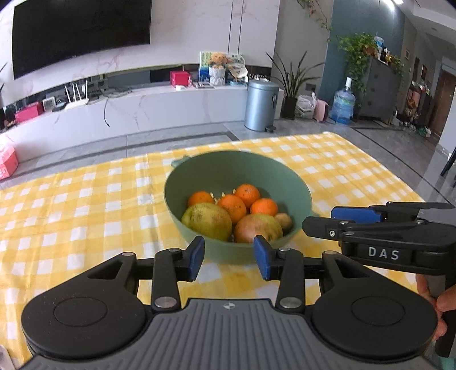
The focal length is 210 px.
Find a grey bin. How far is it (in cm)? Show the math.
Pixel: (260, 104)
Endpoints: (245, 103), (276, 106)
Span in pixels = sqrt((276 - 245)^2 + (106 - 103)^2) = 31 px
Actual span: about 24.4 cm
Depth = focal length * actual span / span in pixels = 210 * 24.4 / 31 = 165.3 cm
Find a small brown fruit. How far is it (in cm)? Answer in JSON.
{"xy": [284, 221], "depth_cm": 28.4}
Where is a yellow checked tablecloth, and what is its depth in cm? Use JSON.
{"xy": [71, 205], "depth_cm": 32.1}
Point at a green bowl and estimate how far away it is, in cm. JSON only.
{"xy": [228, 156], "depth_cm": 35.2}
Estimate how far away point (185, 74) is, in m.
1.530
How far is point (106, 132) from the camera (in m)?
1.371
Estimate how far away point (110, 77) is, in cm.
136.3
